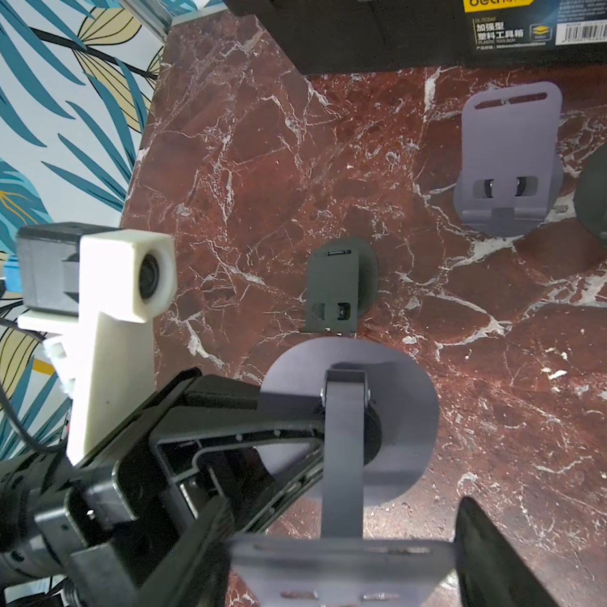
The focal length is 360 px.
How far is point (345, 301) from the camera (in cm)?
34.5
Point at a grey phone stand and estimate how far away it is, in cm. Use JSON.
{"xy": [513, 170], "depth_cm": 25.1}
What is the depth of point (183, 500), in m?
0.143
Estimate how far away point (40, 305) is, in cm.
13.6
